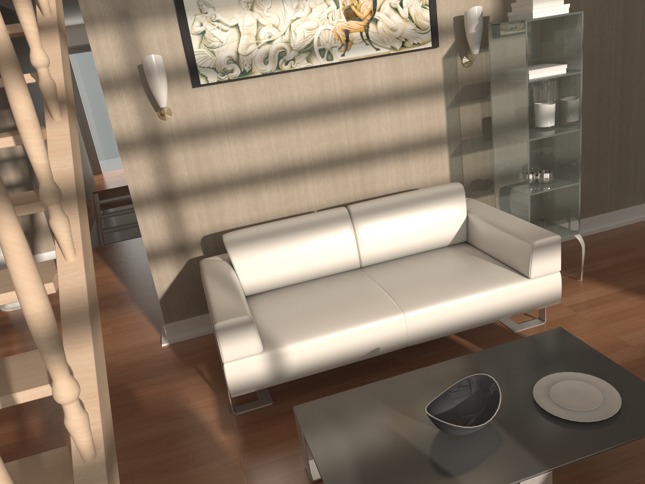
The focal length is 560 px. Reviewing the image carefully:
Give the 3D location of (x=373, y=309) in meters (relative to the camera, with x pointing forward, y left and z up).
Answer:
(2.74, -0.25, -0.33)

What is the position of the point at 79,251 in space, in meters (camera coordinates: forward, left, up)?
(1.53, 0.67, -0.03)

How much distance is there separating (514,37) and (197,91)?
1782 mm

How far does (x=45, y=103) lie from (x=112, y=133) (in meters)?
8.35

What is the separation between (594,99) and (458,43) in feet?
3.81

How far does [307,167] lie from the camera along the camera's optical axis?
349 centimetres

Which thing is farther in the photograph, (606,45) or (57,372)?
(606,45)

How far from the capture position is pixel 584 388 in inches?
82.1

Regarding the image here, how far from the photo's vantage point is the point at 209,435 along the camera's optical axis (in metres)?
2.63

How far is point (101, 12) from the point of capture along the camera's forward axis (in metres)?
2.93

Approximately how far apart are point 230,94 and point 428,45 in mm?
1266

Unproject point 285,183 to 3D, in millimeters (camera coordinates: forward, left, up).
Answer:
(3481, 230, 367)

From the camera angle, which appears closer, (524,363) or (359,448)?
(359,448)

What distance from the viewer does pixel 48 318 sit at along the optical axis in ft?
3.68

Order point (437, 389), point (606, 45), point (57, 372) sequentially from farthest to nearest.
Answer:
point (606, 45), point (437, 389), point (57, 372)

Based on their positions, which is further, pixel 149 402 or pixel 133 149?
pixel 133 149

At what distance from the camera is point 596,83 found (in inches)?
153

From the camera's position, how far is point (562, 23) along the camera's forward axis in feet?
10.4

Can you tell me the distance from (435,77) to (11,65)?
2.73m

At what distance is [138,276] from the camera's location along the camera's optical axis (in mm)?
4748

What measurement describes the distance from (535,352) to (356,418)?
0.83 m

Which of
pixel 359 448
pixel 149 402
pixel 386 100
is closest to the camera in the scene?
pixel 359 448

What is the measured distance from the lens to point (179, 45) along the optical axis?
3.08 meters
